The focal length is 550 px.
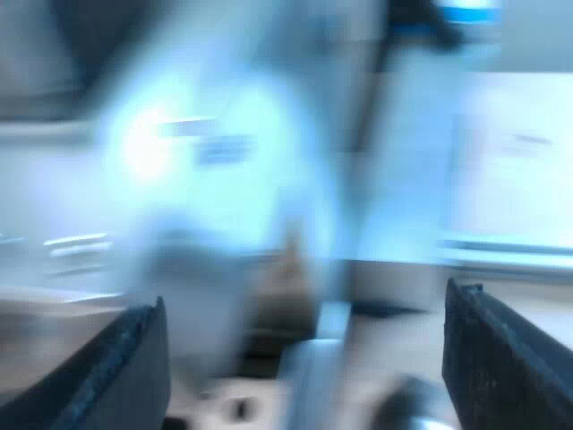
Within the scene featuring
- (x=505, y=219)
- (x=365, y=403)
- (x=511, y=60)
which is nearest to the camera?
(x=365, y=403)

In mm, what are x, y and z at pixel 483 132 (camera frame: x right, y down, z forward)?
(201, -98, 584)

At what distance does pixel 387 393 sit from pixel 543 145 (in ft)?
1.01

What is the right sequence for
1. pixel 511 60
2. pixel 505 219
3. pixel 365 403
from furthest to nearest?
pixel 511 60 → pixel 505 219 → pixel 365 403

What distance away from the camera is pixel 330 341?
0.42 m

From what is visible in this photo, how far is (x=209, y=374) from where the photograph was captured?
0.42 metres

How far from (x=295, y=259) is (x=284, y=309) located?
0.04 metres

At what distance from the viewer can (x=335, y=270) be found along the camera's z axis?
1.403ft

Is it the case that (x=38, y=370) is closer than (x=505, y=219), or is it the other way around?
(x=38, y=370)

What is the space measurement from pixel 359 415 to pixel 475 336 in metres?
0.34

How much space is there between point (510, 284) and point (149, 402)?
16.94 inches

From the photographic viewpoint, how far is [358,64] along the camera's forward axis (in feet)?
1.91

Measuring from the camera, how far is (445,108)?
49.7 centimetres

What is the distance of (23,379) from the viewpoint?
44.4 centimetres

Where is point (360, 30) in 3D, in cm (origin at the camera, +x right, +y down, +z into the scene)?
(7.0, -20.8, 58.6)

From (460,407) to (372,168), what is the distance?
375mm

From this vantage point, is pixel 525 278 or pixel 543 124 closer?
pixel 525 278

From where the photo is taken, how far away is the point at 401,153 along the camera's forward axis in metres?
0.47

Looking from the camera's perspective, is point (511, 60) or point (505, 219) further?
point (511, 60)

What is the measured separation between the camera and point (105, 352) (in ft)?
0.28

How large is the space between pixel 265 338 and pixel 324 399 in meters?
0.06

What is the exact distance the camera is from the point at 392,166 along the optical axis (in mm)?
468

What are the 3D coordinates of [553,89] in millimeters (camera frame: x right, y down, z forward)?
(283, -148, 602)
